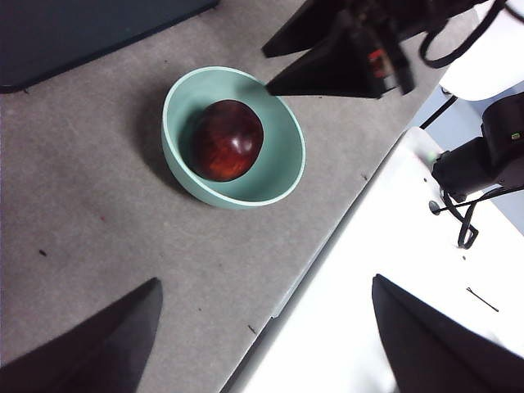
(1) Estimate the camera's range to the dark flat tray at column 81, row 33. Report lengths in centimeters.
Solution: About 30.8 centimeters from the camera.
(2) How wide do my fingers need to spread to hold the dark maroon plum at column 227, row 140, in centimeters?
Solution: Looks like 5.3 centimeters.
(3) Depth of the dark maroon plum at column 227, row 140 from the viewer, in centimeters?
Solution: The camera is 28.1 centimeters from the dark maroon plum at column 227, row 140.
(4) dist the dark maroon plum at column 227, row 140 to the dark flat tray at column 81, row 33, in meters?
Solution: I get 0.156 meters.
